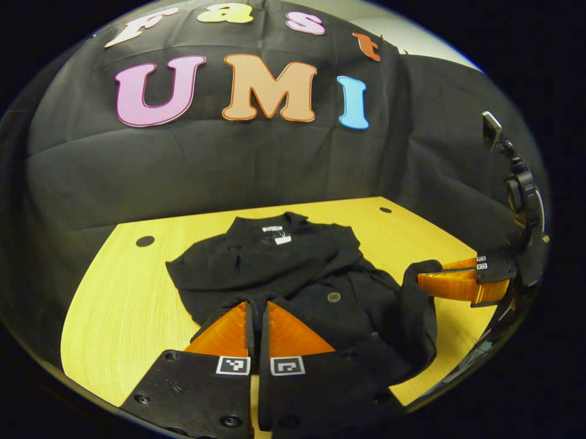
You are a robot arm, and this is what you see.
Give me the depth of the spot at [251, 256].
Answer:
0.334 metres
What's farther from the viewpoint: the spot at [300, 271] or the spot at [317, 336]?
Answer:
the spot at [300, 271]
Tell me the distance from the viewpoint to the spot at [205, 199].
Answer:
0.566 metres
